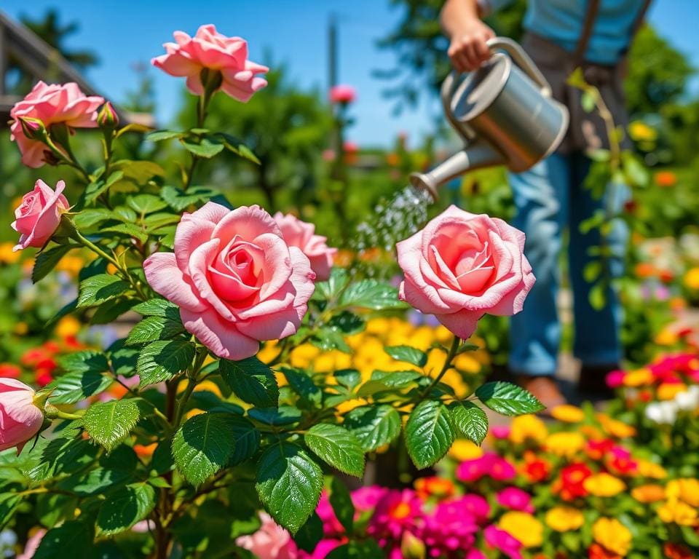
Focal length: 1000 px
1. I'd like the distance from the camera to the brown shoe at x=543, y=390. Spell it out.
Two hundred fifty-one centimetres
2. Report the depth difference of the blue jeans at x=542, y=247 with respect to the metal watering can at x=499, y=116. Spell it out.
Sixty-six centimetres
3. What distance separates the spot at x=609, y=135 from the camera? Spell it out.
Two hundred fifty-one centimetres
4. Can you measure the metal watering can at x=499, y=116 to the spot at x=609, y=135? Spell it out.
Eighty centimetres
